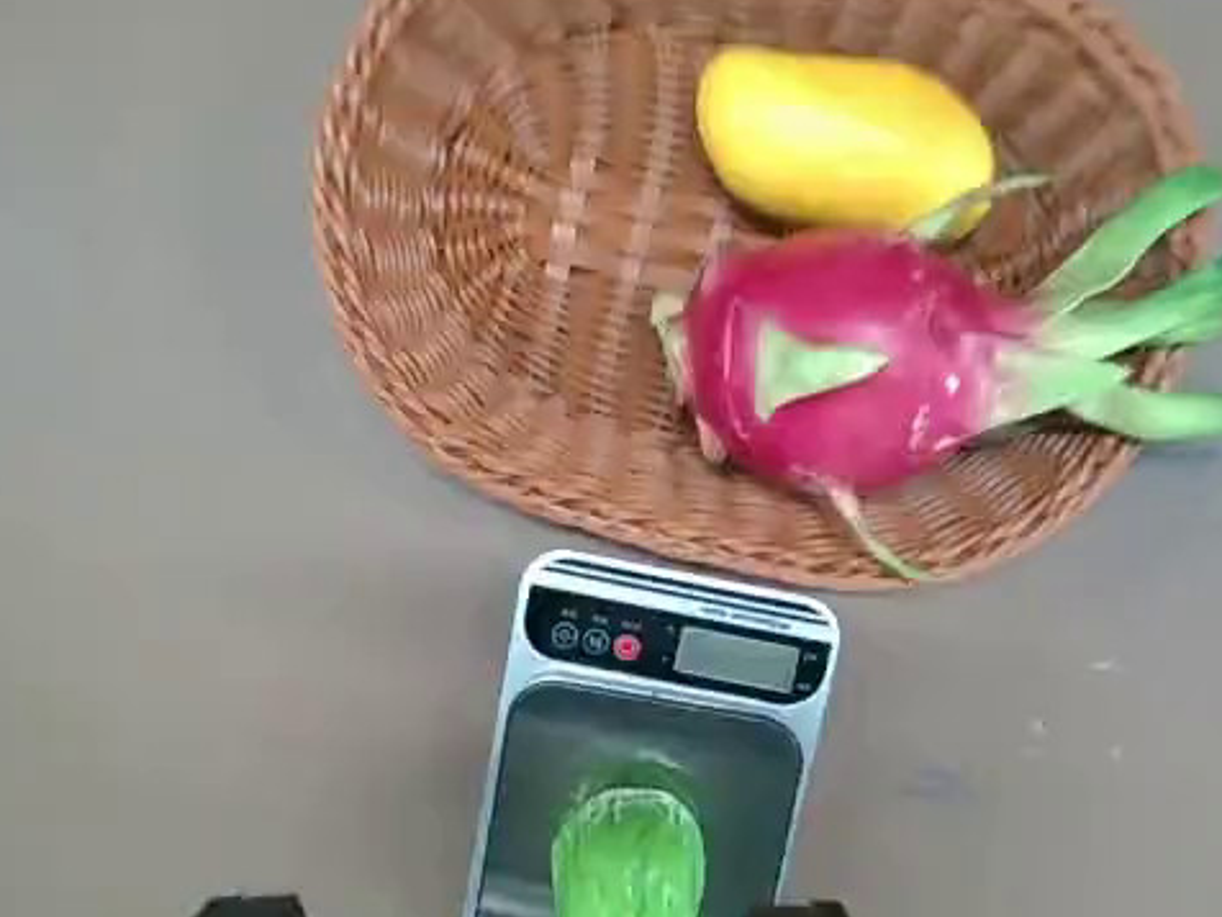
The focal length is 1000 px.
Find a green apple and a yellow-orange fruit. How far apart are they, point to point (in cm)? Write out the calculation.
Green apple: pixel (627, 879), depth ≈ 39.3 cm
Yellow-orange fruit: pixel (835, 137), depth ≈ 37.1 cm
Offset in the image plane ≈ 29.5 cm
Depth offset = 39.3 - 37.1 = 2.2 cm
Straight-line distance = √(offset in the image plane² + depth offset²) = √(29.5² + 2.2²) = 29.6 cm
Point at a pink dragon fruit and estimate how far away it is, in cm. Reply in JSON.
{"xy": [848, 368], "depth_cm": 32.2}
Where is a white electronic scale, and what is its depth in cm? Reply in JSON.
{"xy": [655, 663], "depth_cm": 45.8}
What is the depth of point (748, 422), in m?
0.357
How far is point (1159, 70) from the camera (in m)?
0.359
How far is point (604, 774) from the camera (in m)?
0.461
